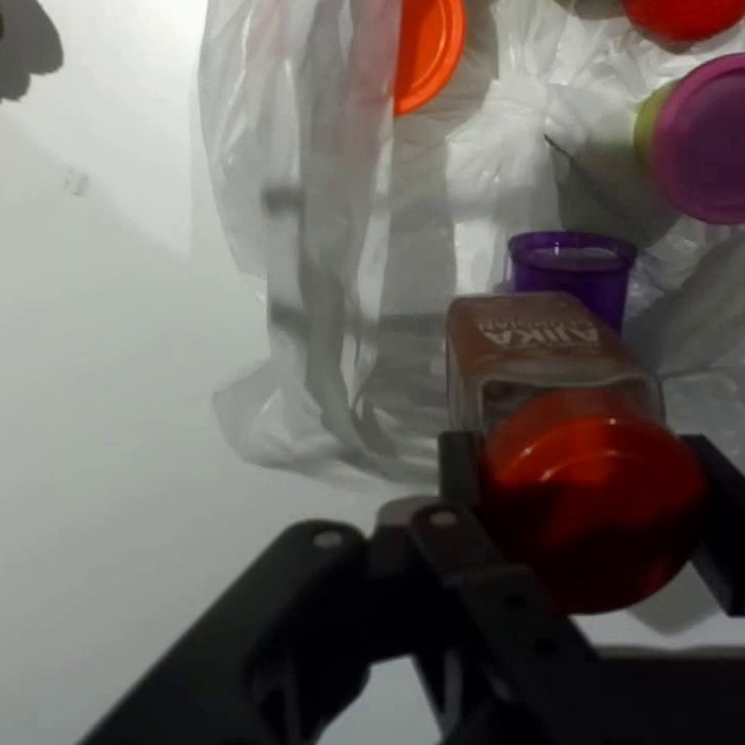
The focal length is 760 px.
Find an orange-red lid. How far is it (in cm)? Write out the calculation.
Location: (594, 482)
Endpoints: (509, 419), (674, 575)
Span in the image = √((674 - 509)² + (575 - 419)²) = 227 px
Actual span ≈ 4.4 cm
Distance from the camera = focal length · actual span / span in the image = 760 · 4.4 / 227 = 14.7 cm
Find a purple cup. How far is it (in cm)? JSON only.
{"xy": [566, 262], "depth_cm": 26.2}
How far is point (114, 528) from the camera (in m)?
0.353
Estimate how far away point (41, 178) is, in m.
0.291
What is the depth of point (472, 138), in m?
0.277
